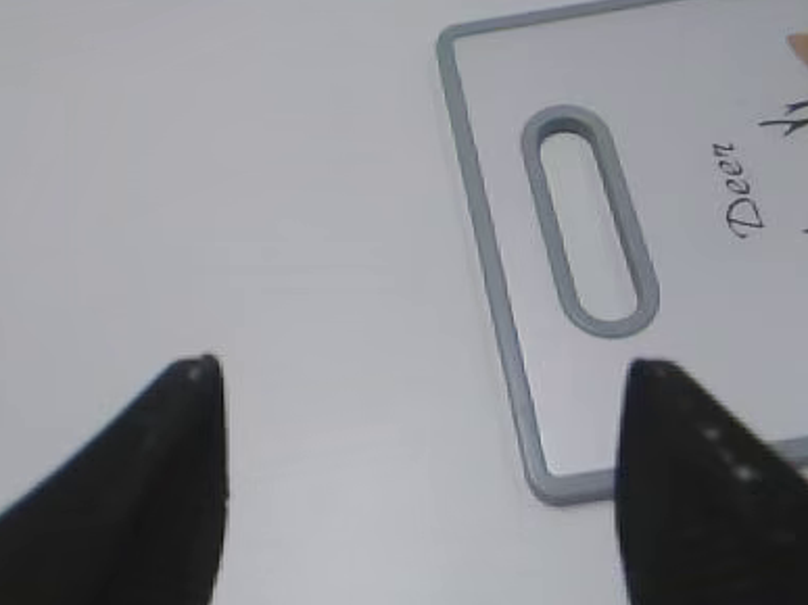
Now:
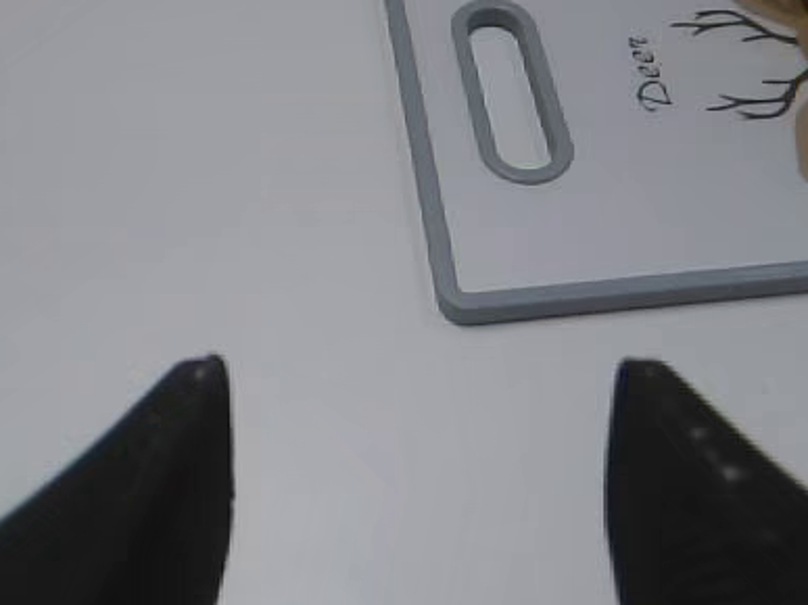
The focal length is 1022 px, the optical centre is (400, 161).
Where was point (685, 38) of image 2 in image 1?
[777, 140]
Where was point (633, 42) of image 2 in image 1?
[719, 150]
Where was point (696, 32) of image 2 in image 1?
[788, 131]
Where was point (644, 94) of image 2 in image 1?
[733, 217]
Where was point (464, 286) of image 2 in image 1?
[552, 467]
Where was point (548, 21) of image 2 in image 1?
[624, 128]
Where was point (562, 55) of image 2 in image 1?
[642, 171]
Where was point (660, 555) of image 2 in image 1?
on the gripper
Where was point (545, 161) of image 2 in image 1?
[631, 309]
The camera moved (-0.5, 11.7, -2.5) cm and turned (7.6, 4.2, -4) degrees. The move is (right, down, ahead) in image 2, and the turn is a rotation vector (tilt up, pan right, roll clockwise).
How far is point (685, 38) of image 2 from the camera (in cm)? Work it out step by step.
Same point in image 1: (777, 140)
Lens distortion: small
Corrected for the turn = (777, 140) rotated by (-7.6, -4.2, 4) degrees = (692, 298)
Parallax in y = 298 - 38 = 260 px
Pixels from centre = 298 - 161 = 137 px
Depth = (focal length * move down - pixels from centre * move ahead) / parallax = (1022 * 11.7 - 137 * (-2.5)) / 260 = (11957.4 - (-342.5)) / 260 = 12299.9 / 260 = 47.3 cm
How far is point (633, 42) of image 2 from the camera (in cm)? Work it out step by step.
Same point in image 1: (719, 150)
Lens distortion: small
Corrected for the turn = (719, 150) rotated by (-7.6, -4.2, 4) degrees = (636, 305)
Parallax in y = 305 - 42 = 263 px
Pixels from centre = 305 - 161 = 144 px
Depth = (focal length * move down - pixels from centre * move ahead) / parallax = (1022 * 11.7 - 144 * (-2.5)) / 263 = (11957.4 - (-360)) / 263 = 12317.4 / 263 = 46.8 cm
